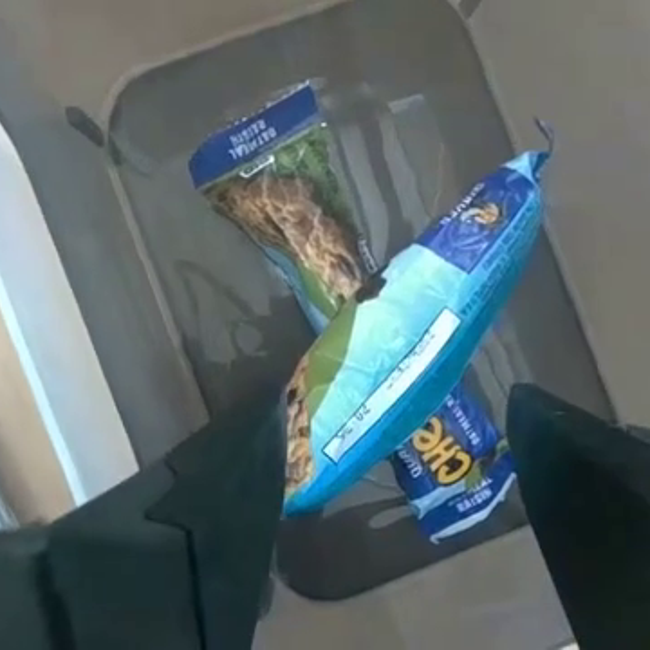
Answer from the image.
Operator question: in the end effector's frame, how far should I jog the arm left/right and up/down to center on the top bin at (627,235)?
7.1 cm to the right / 2.2 cm up
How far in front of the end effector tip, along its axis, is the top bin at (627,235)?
6.5 cm
